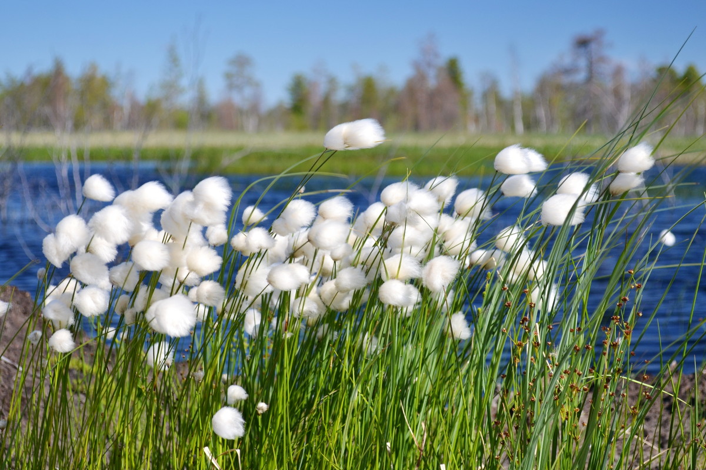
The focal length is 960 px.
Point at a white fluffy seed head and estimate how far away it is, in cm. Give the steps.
Location: (354, 135)
Edges: (323, 140), (384, 130)
Apparent size = sqrt((384 - 323)^2 + (140 - 130)^2) = 62 px
Physical size: about 4.3 cm
Depth = focal length * physical size / apparent size = 960 * 4.3 / 62 = 66.6 cm
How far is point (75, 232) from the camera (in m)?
0.67
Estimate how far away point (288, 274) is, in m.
0.67
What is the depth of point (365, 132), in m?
0.67
